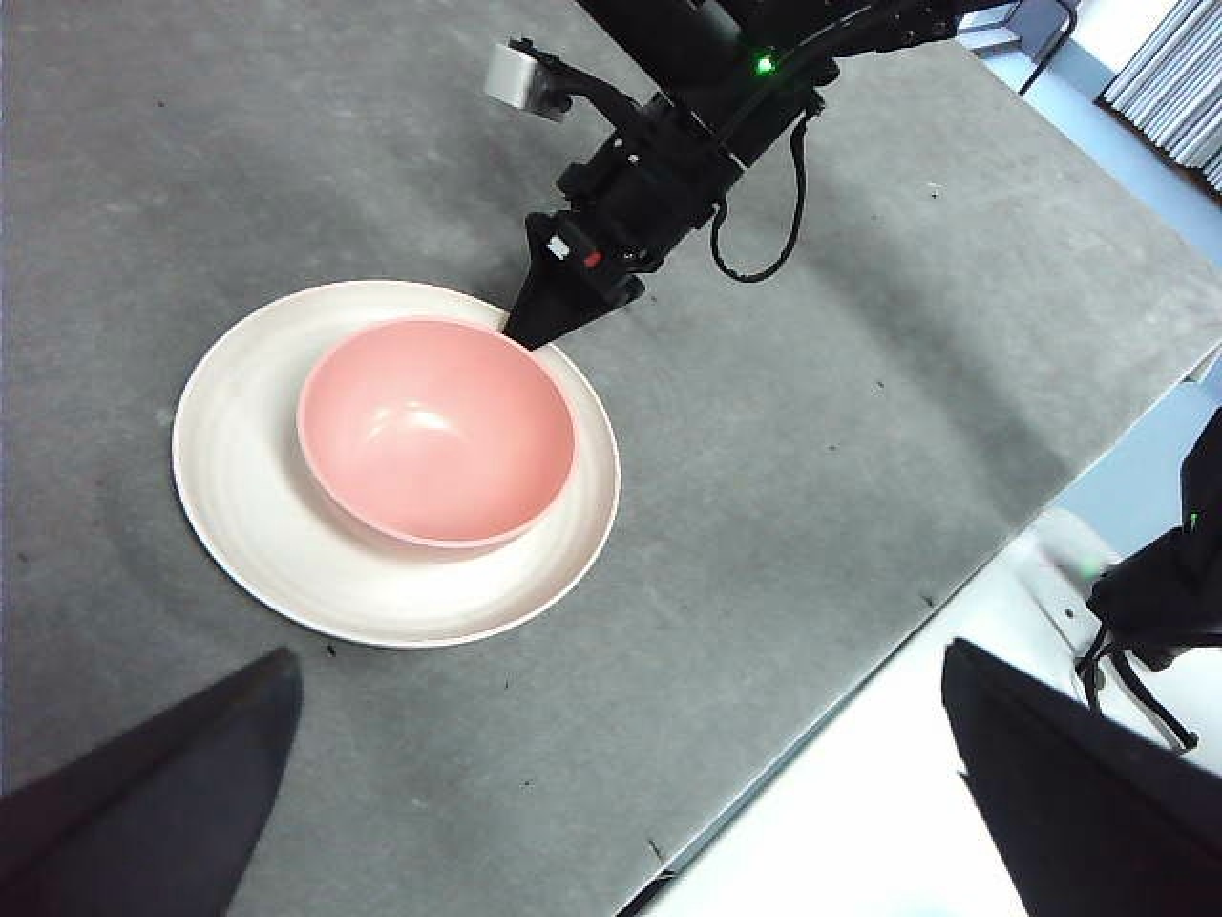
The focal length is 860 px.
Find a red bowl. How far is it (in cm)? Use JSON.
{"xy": [436, 430], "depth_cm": 43.7}
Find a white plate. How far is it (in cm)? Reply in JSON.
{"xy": [239, 516], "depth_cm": 37.6}
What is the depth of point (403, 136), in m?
0.567
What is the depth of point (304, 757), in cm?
34.0
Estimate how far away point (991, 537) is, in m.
0.538
